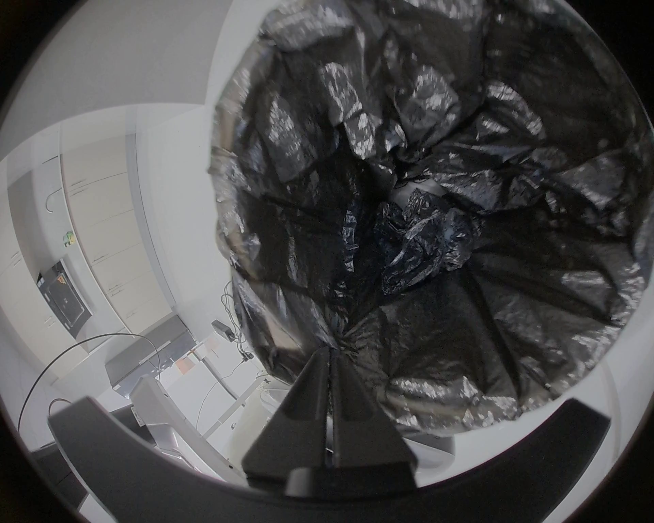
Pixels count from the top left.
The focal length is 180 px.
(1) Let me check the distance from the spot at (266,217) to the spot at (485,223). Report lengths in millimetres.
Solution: Approximately 179 millimeters.
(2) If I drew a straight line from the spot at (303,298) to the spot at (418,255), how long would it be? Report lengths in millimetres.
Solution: ~115 millimeters
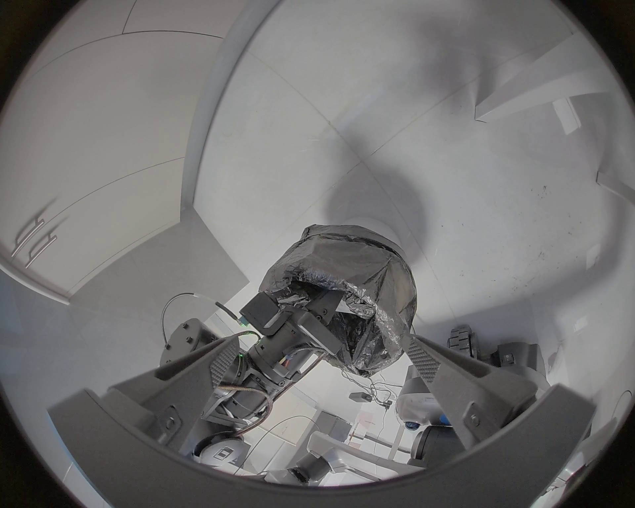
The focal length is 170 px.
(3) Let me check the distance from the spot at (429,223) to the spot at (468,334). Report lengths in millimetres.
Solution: Approximately 315 millimeters.
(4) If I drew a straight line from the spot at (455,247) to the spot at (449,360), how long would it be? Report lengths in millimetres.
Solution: ~360 millimeters
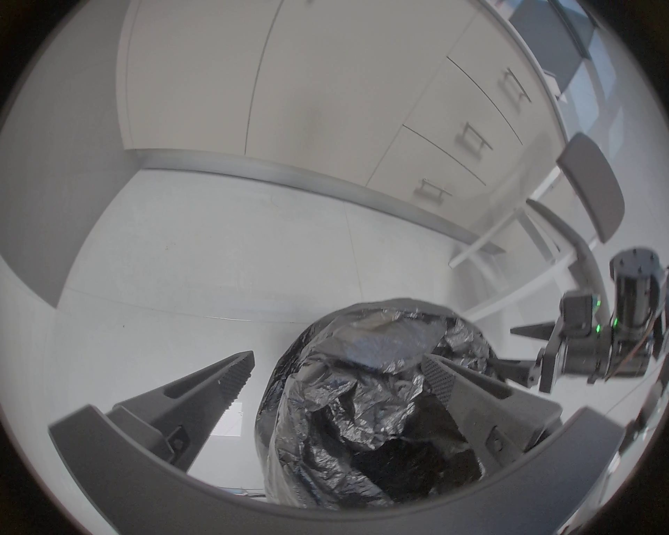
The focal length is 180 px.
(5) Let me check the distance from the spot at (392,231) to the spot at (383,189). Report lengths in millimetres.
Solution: Approximately 170 millimeters.
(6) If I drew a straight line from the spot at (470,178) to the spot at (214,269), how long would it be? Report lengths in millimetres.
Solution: ~841 millimeters
